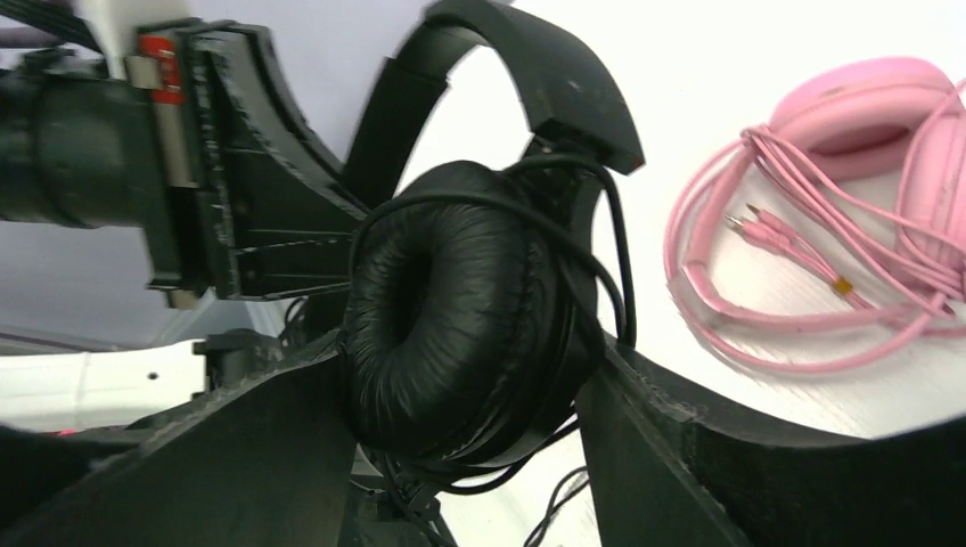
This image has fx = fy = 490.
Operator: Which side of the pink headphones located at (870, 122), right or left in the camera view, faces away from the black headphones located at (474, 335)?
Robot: Right.
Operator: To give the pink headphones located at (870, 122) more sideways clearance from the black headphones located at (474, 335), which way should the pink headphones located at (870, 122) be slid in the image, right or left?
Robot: Right.
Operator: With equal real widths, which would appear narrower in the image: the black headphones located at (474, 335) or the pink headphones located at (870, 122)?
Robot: The pink headphones.
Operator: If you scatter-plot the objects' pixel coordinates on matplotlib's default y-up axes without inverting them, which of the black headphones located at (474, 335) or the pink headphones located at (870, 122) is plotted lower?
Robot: The pink headphones.
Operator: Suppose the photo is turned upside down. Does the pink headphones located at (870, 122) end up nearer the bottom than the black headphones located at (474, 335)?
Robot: Yes.
